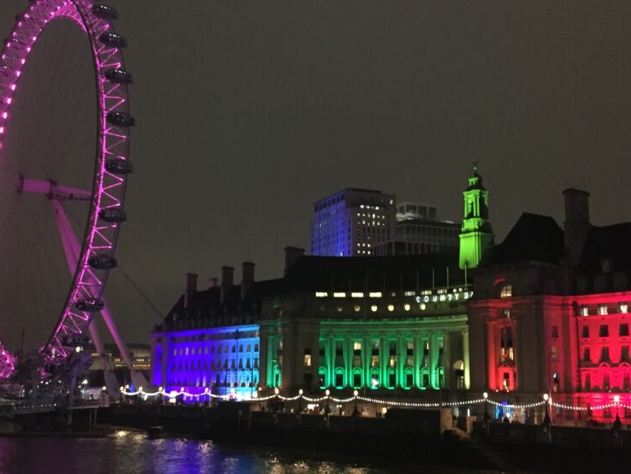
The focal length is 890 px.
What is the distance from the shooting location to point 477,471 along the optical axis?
240 ft

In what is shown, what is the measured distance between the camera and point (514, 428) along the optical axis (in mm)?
75445

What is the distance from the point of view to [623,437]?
2599 inches

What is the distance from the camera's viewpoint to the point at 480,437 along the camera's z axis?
7833 cm
